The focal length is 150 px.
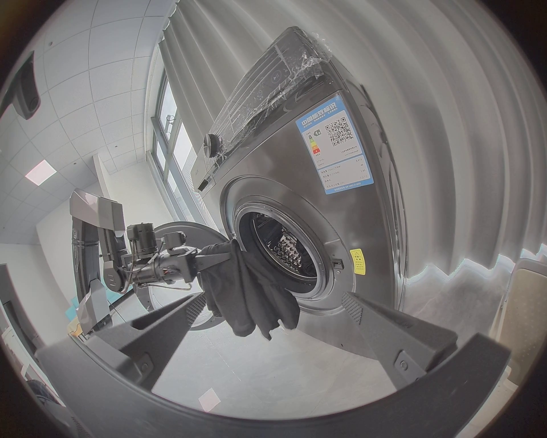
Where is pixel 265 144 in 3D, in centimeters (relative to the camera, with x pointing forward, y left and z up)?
(22.4, 1.3, 12.0)

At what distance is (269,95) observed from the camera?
16.5 cm

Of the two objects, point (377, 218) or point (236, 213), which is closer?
point (377, 218)

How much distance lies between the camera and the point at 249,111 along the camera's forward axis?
0.201 meters

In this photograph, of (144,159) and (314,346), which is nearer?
(314,346)

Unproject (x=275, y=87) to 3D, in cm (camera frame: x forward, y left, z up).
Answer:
(15.4, -0.3, 17.2)

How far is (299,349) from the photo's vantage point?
1.622 feet

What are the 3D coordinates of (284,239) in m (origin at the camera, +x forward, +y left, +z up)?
(0.727, -0.053, -0.105)

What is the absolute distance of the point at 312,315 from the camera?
42.2cm

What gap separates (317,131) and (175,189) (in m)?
3.803

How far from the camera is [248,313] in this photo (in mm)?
261

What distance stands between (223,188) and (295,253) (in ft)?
1.360

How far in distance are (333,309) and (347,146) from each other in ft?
1.231

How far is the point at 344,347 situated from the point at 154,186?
4564 mm

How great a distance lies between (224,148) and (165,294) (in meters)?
0.555

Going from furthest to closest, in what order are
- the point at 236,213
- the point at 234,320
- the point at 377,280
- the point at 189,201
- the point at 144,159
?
the point at 144,159
the point at 189,201
the point at 236,213
the point at 234,320
the point at 377,280

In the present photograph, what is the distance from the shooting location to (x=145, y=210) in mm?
2983

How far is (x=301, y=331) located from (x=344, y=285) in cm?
50.2

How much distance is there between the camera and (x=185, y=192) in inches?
93.89

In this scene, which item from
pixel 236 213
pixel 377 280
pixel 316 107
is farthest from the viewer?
pixel 236 213

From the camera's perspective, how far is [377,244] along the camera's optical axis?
0.180 metres

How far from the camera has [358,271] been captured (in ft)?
0.725
